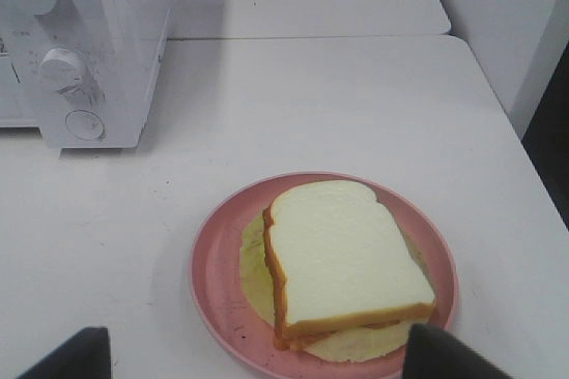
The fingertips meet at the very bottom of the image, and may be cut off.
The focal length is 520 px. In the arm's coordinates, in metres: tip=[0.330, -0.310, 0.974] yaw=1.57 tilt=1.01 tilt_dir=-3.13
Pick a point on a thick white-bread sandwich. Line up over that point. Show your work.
Thick white-bread sandwich: at (345, 259)
Spot straight below the gripper: below the image
Offset right in the image ~ 0.068 m
Offset up in the image ~ 0.160 m
Image right, in the arm's axes = (cos(yaw), sin(yaw)) = (cos(1.57), sin(1.57)) = (0.001, 1.000)
Image up, in the arm's axes = (-sin(yaw), cos(yaw)) = (-1.000, 0.001)
Move = offset right * image right + offset up * image up = 0.068 * (0.001, 1.000) + 0.160 * (-1.000, 0.001) = (-0.160, 0.068) m
Goal = tip + move = (0.330, -0.310) + (-0.160, 0.068) = (0.170, -0.242) m
Length of the move = sqrt((-0.160)**2 + 0.068**2) = 0.174 m
Lined up already (within 0.02 m)? 0.174 >= 0.02, so no
